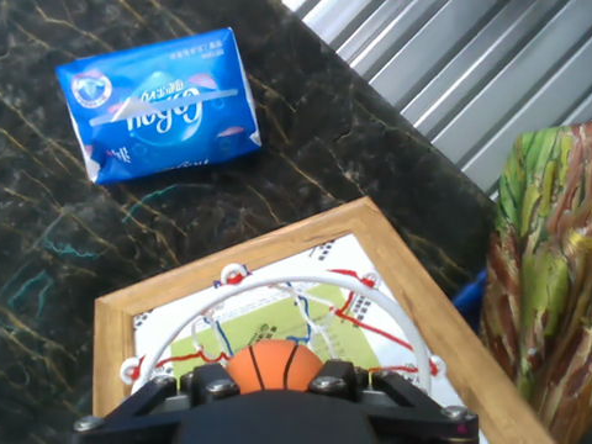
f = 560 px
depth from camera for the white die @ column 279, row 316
Not visible.
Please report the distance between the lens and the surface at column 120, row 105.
421 mm.
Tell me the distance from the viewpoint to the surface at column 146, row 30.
466 mm.
